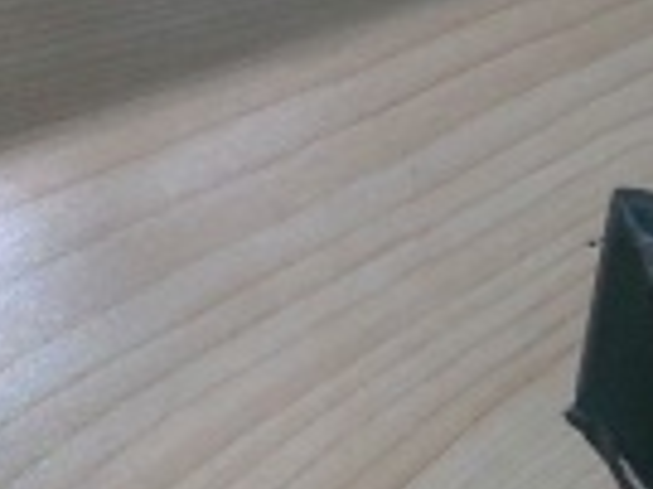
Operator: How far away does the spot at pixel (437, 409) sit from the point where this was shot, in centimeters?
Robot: About 20.4cm from the camera.
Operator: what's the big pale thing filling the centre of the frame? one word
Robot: table
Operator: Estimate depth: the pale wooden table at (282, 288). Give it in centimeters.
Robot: It's roughly 19.7cm from the lens.
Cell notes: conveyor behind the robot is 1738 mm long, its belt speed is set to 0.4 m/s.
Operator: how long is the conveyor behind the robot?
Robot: 1738 mm
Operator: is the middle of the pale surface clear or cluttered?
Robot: clear, nothing on it
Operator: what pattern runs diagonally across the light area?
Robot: wavy wood grain lines
